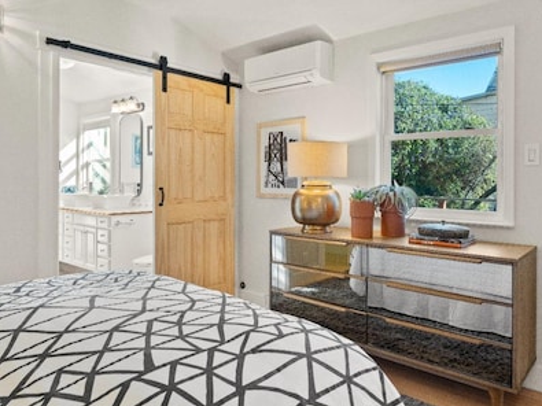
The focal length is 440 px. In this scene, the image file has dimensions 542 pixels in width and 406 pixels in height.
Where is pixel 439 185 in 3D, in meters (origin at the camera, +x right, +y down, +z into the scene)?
(1.14, -0.12, 2.88)

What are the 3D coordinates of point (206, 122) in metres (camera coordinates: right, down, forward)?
(-0.54, -0.69, 3.80)

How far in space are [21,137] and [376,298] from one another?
7.87ft

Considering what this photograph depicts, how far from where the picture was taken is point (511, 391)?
6.92 feet

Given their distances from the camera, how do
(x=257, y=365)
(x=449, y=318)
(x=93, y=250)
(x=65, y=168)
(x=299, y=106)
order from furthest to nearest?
1. (x=65, y=168)
2. (x=93, y=250)
3. (x=299, y=106)
4. (x=449, y=318)
5. (x=257, y=365)

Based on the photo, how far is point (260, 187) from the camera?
154 inches

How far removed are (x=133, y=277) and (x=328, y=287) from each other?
1.36 metres

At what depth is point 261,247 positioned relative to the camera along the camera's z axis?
3.94 metres

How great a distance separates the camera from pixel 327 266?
290 cm

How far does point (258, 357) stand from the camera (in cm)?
110

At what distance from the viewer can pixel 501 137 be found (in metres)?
2.56

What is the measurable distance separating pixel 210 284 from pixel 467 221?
7.26 ft

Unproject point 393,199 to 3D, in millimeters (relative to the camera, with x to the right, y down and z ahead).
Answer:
(764, -23, 2685)

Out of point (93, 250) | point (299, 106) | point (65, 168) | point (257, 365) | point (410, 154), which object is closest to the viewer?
point (257, 365)

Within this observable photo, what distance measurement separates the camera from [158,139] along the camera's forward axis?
349 cm

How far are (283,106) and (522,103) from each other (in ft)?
6.17

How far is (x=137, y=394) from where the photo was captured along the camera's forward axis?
0.94 m

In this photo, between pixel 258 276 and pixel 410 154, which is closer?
pixel 410 154

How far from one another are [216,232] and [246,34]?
1.69 meters

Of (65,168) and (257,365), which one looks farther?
(65,168)

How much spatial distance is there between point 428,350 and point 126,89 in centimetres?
442

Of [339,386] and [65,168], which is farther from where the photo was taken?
[65,168]

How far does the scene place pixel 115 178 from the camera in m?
5.42
